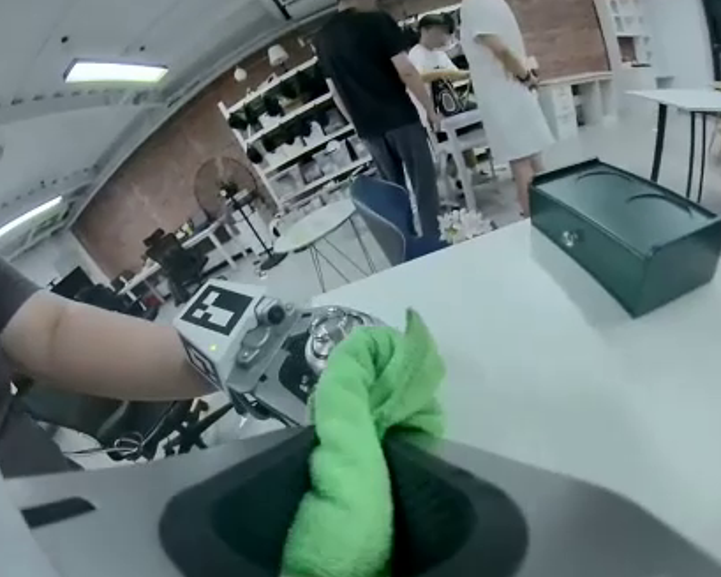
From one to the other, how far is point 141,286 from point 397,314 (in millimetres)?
5972

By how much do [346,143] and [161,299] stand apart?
14.757 ft

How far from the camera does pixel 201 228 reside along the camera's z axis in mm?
3850

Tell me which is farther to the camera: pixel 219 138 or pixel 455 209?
pixel 219 138

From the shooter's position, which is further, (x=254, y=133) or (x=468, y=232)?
(x=254, y=133)

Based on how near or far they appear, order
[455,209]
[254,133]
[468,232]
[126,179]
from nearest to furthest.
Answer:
[468,232]
[455,209]
[254,133]
[126,179]

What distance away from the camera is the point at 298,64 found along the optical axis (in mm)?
2666

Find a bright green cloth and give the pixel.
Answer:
[358, 456]

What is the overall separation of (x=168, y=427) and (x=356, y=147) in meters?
3.230

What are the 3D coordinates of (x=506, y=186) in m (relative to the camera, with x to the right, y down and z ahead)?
(1.387, -0.974, 2.296)

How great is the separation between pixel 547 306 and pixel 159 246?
439.2 centimetres

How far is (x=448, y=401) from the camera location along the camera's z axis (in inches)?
9.59

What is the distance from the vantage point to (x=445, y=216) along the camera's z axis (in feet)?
3.132

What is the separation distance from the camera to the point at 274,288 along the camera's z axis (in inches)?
107.16

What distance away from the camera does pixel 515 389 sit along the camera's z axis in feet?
0.733

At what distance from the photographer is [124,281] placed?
167.25 inches

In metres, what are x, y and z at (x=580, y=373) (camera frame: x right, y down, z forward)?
(0.200, 0.074, 0.197)

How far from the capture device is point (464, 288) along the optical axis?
360 mm
